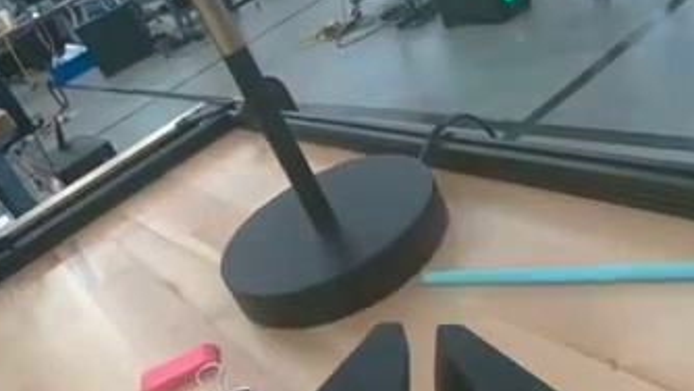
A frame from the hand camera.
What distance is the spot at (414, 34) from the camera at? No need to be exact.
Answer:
388 cm.
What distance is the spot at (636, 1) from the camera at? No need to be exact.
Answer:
301 cm.
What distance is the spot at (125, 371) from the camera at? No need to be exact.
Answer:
43 cm.
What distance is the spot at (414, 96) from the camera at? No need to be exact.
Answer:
315 cm.
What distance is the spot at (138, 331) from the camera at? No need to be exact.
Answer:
47 cm.
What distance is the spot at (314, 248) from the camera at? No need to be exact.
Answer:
41 cm.
